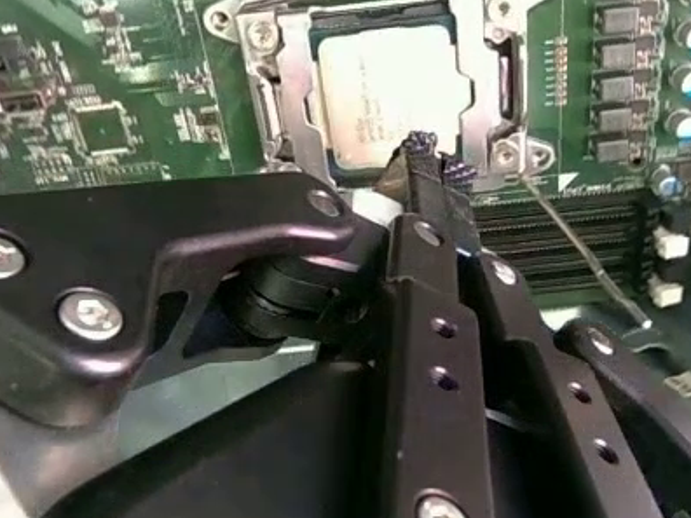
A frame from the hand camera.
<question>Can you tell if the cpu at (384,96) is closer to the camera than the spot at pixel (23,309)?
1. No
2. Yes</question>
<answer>1</answer>
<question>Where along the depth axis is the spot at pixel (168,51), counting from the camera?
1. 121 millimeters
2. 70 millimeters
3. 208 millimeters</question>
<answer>3</answer>
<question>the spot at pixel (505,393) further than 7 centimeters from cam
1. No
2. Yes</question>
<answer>2</answer>
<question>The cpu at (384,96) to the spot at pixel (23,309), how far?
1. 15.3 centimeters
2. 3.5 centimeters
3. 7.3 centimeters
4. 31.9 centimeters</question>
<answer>1</answer>
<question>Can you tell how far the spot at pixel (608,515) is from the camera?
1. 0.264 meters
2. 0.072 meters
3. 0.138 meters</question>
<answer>2</answer>
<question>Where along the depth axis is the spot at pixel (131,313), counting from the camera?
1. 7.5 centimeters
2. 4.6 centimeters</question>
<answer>1</answer>
